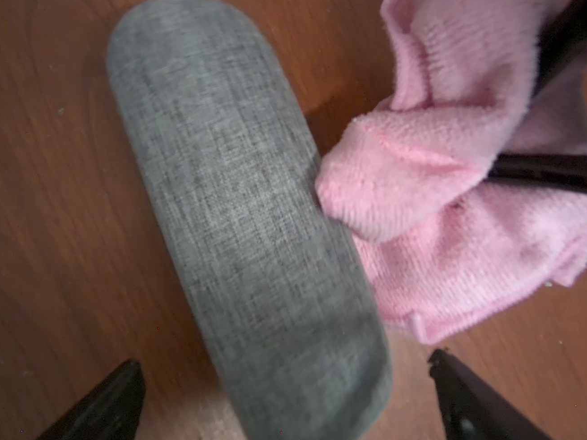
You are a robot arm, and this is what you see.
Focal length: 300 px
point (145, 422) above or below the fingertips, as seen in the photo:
below
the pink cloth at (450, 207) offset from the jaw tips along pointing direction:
29 mm
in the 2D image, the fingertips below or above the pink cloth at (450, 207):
below
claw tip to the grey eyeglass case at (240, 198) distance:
52 mm
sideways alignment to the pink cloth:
55 mm right
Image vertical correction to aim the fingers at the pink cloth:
up
